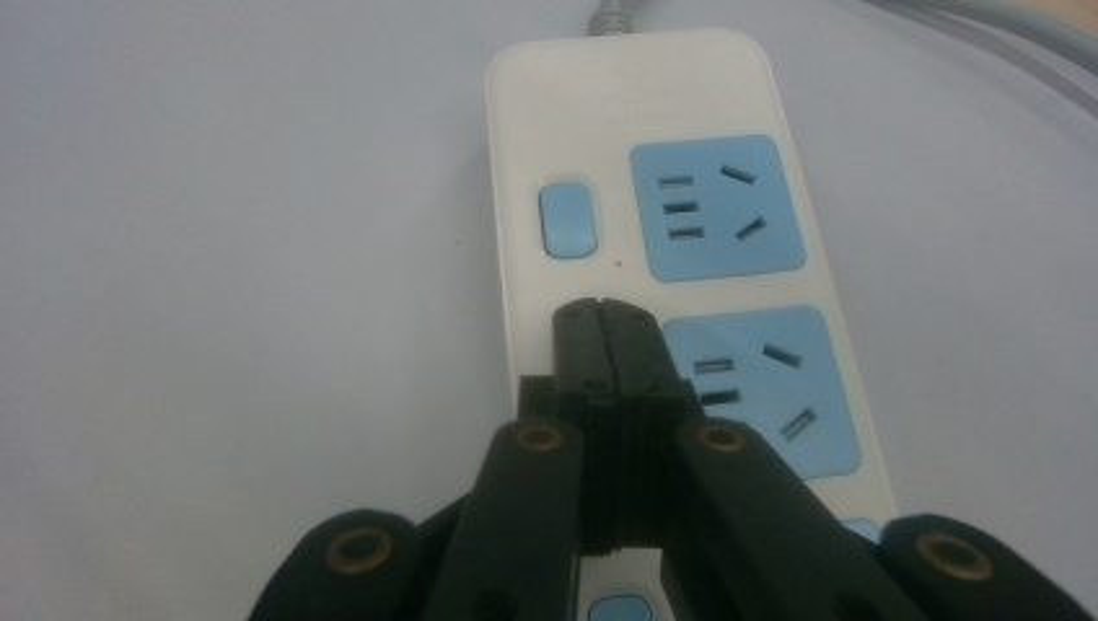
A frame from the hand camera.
### Could you estimate how far the blue switch is from the camera in cm? Leave out the unit.
12.4

### the blue switch how wide
Give it in cm. Leave out the unit.
1.1

